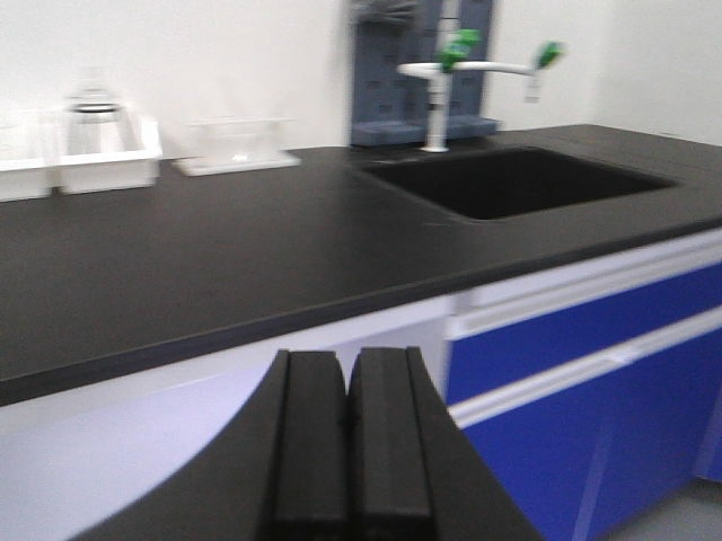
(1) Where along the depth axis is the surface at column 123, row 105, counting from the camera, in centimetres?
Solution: 103 cm.
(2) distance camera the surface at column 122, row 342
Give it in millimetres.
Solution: 491 mm.
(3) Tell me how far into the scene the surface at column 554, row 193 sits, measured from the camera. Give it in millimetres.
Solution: 1290 mm.
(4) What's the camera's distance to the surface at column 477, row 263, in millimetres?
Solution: 666 mm.
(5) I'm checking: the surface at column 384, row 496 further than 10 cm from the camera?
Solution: No.
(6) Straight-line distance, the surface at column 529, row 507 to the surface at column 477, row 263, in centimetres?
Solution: 48 cm.
